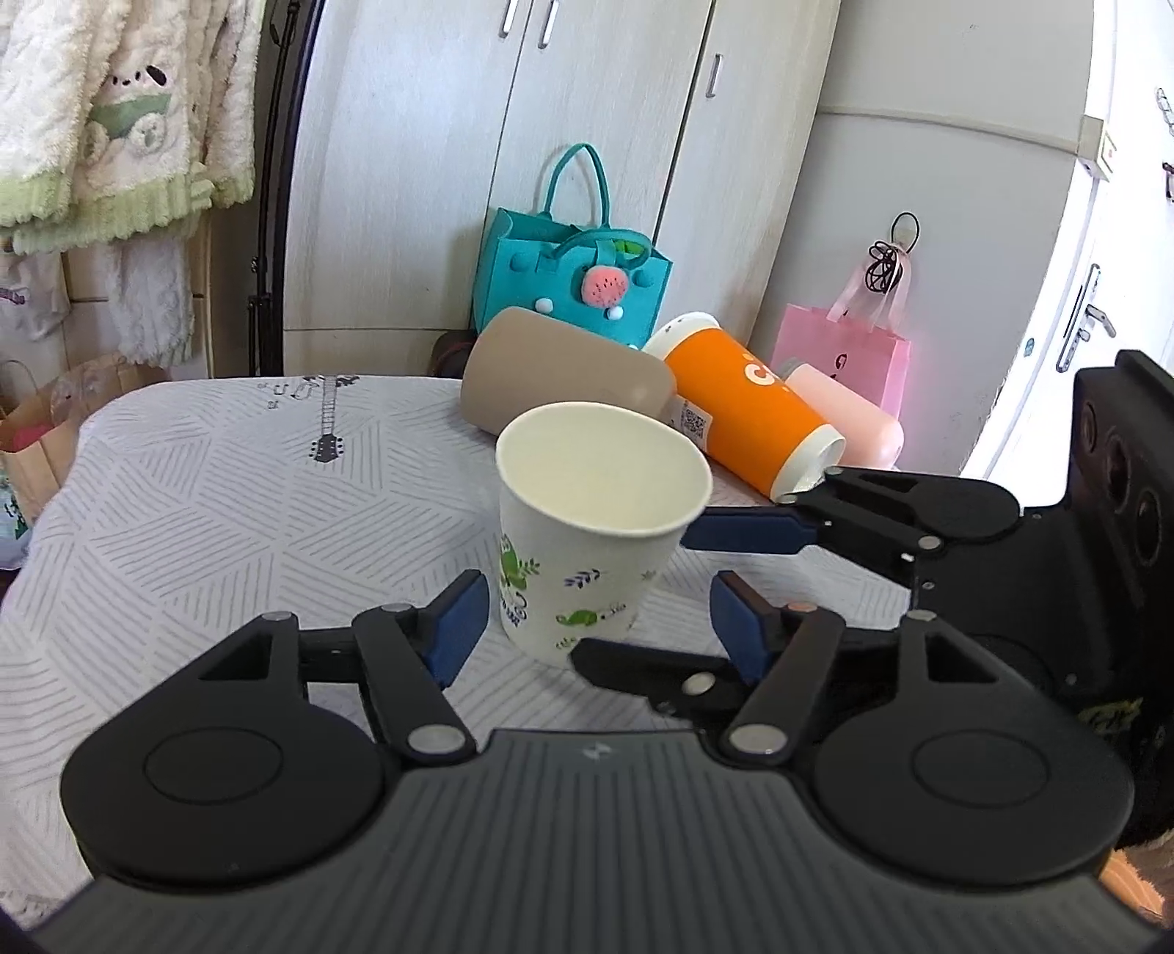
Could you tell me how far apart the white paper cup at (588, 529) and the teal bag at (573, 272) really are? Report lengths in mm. 703 millimetres.
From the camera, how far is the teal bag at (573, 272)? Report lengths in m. 0.780 metres.
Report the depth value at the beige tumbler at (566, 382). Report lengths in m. 0.270 metres.
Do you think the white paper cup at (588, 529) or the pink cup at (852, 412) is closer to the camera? The white paper cup.
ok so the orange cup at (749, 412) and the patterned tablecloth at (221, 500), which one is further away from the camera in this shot The orange cup.
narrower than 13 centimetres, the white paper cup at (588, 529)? Yes.
